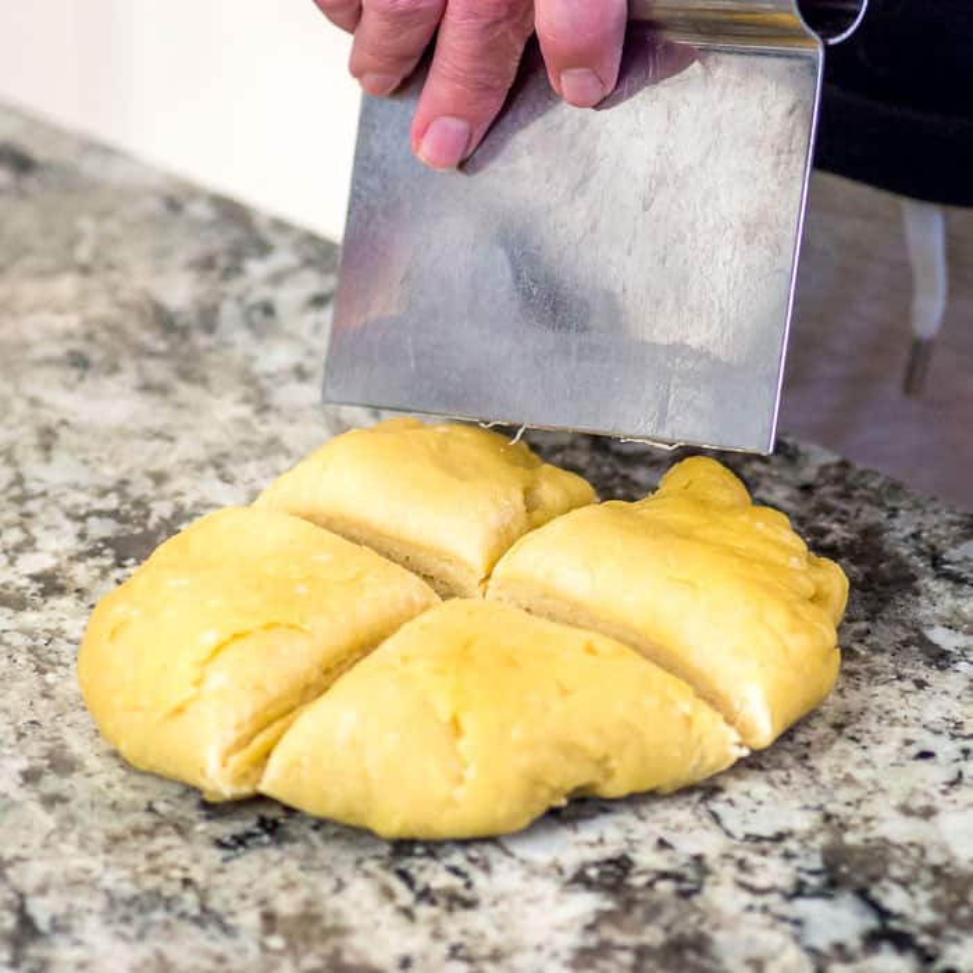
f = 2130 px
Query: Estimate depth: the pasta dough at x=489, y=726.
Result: 460 mm
